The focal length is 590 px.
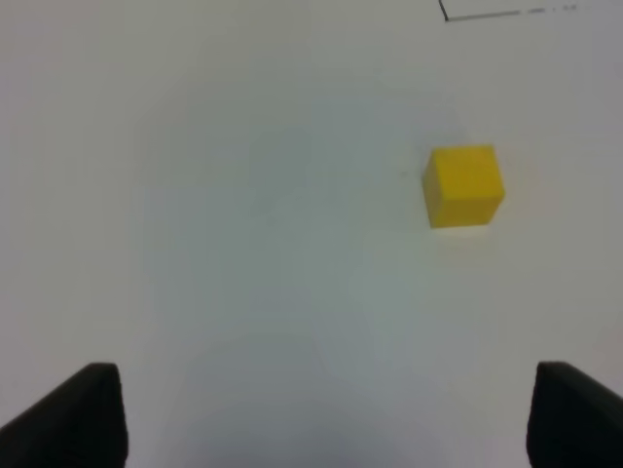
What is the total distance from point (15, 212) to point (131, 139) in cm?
8.7

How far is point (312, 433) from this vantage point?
314mm

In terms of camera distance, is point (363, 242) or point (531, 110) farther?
point (531, 110)

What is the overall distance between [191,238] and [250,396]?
10.6 cm

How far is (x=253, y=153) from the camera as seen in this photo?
1.324ft

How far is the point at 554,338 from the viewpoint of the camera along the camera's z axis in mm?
347

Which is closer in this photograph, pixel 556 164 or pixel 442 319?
pixel 442 319

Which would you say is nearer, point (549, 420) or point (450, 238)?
point (549, 420)

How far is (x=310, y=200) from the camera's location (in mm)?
386

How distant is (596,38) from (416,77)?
15.7cm

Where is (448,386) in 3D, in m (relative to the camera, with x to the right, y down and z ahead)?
(0.073, 0.083, 0.330)

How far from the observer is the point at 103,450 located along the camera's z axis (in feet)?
0.360

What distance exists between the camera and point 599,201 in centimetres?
39.8

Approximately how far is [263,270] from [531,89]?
0.815 ft

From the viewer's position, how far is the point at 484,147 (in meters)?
0.367

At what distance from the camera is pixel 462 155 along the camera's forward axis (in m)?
0.365

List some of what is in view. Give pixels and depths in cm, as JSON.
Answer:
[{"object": "yellow cube", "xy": [463, 185], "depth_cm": 35.4}, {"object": "white table", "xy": [243, 244], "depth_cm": 36.8}]

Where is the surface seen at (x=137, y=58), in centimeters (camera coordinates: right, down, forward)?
(-13.4, -13.4, 44.4)
